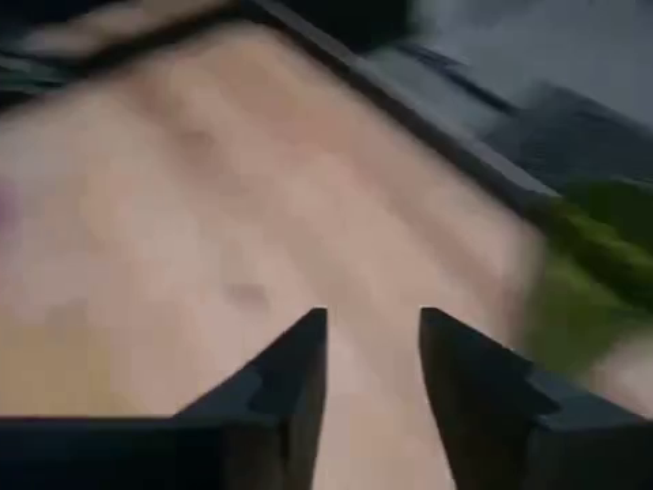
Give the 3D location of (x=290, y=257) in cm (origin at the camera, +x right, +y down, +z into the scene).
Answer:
(-2.9, 1.1, 36.2)

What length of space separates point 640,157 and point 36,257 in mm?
737

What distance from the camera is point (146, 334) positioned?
0.330 m

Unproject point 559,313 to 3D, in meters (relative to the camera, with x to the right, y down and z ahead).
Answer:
(0.113, 0.033, 0.212)

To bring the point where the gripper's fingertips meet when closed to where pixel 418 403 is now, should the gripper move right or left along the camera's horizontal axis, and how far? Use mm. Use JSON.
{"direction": "right", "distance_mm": 48}

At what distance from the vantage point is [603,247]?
23.1 centimetres

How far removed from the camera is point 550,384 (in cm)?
6.6

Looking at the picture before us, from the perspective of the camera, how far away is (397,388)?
0.942 feet

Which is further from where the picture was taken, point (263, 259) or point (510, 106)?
point (510, 106)

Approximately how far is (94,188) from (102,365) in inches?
7.86

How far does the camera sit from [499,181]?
38.0 centimetres

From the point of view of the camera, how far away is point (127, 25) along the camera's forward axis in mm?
634

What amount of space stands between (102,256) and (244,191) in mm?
136

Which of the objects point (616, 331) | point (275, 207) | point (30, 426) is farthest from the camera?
point (275, 207)

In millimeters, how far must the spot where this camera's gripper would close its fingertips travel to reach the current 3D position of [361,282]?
233

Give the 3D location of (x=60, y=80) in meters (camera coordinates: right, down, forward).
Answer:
(-0.339, -0.209, 0.558)

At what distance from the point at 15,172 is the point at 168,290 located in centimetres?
25.7

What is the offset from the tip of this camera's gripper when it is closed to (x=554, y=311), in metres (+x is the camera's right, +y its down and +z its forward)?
(0.100, 0.013, 0.104)

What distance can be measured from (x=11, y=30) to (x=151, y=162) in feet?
1.292

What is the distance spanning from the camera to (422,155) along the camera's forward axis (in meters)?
0.425

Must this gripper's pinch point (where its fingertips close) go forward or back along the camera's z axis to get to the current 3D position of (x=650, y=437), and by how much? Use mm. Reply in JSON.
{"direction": "back", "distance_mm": 70}

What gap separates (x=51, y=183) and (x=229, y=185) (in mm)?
190

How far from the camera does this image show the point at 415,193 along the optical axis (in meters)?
0.394

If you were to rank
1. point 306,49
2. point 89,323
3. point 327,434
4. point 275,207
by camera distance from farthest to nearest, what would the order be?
point 306,49
point 275,207
point 89,323
point 327,434

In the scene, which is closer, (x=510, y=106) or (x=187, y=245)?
(x=187, y=245)

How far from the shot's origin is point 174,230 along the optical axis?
39.3 centimetres
